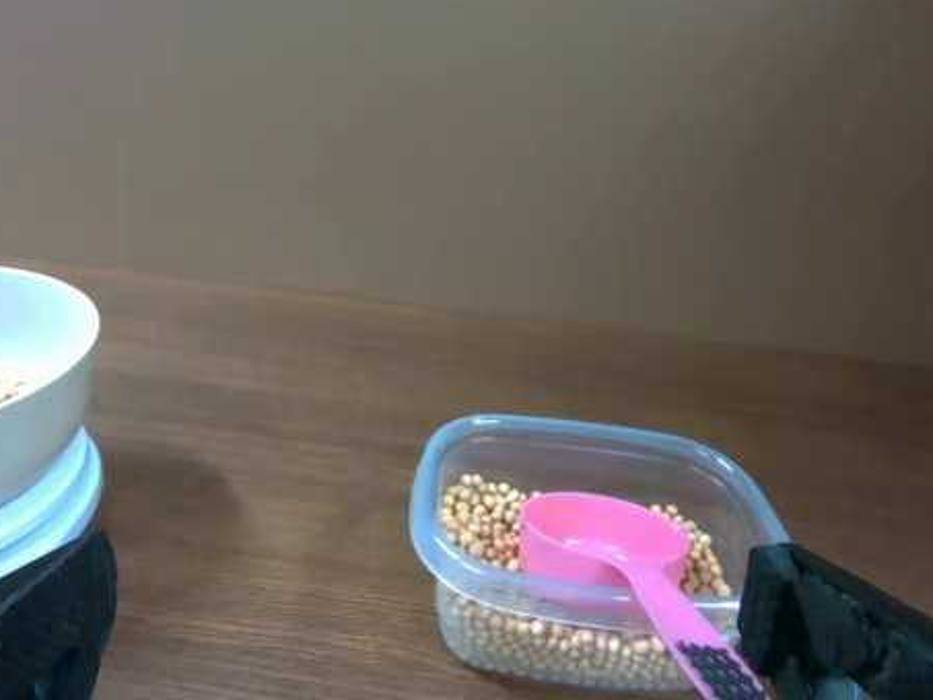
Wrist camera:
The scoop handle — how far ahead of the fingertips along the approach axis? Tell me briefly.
6.9 centimeters forward.
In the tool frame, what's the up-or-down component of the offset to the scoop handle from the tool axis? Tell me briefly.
Jog 10.7 centimeters down.
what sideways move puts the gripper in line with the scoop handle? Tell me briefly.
Just about 8.3 centimeters right.
